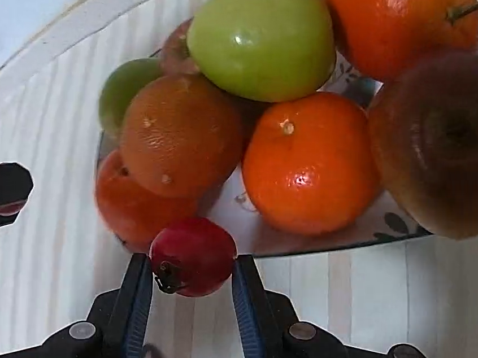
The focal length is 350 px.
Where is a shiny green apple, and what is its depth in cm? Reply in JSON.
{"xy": [260, 37], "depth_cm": 12.1}
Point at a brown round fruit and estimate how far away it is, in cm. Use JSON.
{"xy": [455, 143], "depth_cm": 7.5}
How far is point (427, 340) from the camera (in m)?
0.122
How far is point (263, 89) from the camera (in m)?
0.132
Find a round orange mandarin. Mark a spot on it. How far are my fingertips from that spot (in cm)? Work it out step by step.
Where the fingertips would meet: pixel (195, 272), depth ≈ 12.9 cm
Round orange mandarin: pixel (309, 162), depth ≈ 12.7 cm
Forward = object depth - fingertip depth = 12.7 - 12.9 = -0.2 cm
Right of the fingertips ≈ 4.3 cm
Down from the fingertips ≈ -4.1 cm
Distance = √(forward² + right² + down²) = √((-0.2)² + 4.3² + (-4.1)²) = 5.9 cm
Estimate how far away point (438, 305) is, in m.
0.125
